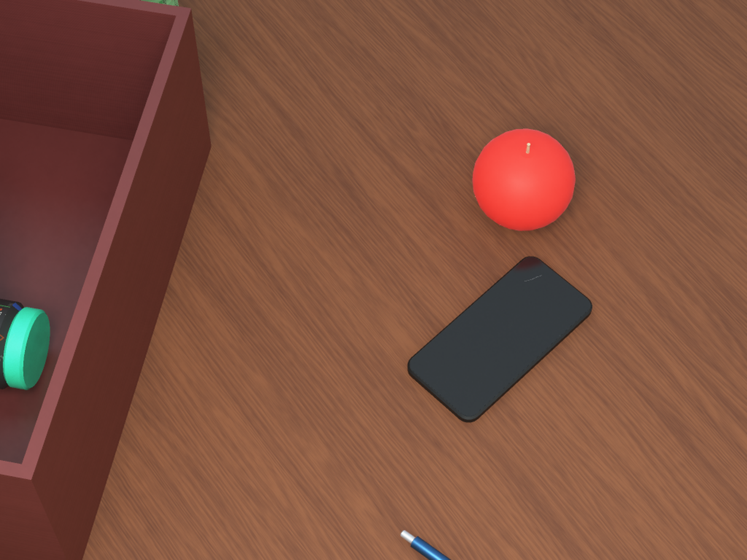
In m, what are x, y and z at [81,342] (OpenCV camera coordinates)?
(-0.187, 0.040, 1.029)

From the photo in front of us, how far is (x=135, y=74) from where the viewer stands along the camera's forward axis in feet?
4.04

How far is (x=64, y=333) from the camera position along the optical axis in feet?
3.99

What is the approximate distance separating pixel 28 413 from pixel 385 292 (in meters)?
0.28

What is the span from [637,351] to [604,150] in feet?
0.61

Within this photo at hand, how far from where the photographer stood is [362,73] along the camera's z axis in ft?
4.43

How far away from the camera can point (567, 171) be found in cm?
122.5

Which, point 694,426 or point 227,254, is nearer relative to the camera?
point 694,426

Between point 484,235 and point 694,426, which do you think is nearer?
point 694,426

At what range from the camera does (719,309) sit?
1.23 meters

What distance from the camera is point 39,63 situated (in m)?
1.25

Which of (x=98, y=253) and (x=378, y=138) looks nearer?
(x=98, y=253)

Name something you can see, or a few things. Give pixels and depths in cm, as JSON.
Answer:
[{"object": "phone", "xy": [499, 338], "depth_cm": 120.8}, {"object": "jar", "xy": [22, 344], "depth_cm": 114.3}]

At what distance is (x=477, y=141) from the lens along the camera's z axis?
131.3 centimetres

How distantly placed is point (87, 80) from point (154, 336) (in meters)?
0.21

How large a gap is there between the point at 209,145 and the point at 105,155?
0.278 ft

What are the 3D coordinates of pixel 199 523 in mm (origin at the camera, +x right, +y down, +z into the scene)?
(-123, 173, 1139)

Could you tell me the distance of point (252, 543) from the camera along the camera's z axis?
3.713 feet
